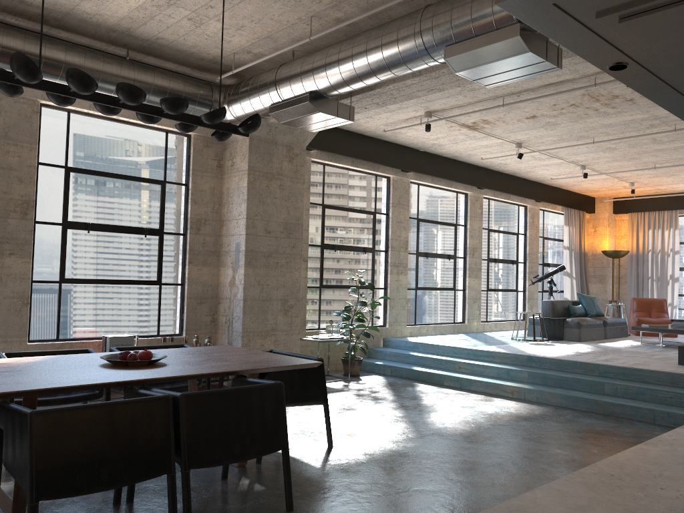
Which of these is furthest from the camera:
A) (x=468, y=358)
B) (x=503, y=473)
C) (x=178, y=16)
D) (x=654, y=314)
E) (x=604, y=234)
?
(x=604, y=234)

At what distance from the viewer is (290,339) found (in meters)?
7.73

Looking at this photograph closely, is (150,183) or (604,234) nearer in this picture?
(150,183)

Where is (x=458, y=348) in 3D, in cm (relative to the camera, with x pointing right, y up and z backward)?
(171, -134, -867)

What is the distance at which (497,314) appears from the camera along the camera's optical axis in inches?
483

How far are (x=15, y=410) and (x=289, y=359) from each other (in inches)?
80.2

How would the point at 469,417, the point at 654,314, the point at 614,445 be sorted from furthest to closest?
the point at 654,314 > the point at 469,417 > the point at 614,445

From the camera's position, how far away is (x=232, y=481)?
3969mm

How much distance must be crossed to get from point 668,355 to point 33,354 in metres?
7.99

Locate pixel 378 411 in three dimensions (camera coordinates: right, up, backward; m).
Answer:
(0.39, -1.64, -6.27)

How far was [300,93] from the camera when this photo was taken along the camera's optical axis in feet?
19.5

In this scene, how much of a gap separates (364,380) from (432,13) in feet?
16.8

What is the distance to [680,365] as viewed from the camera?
285 inches

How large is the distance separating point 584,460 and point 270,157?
494 centimetres

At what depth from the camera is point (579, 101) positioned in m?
7.26

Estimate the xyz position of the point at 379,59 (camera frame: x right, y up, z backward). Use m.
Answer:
(0.32, 1.69, -5.09)

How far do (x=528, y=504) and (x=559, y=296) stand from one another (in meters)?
13.9

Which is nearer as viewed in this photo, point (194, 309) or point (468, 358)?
point (194, 309)

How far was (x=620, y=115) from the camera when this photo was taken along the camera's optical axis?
7793 millimetres

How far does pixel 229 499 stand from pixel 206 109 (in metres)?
4.54

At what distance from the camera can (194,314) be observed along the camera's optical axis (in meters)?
7.41

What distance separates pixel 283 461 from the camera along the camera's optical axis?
352cm

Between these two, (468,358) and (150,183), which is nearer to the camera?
(150,183)
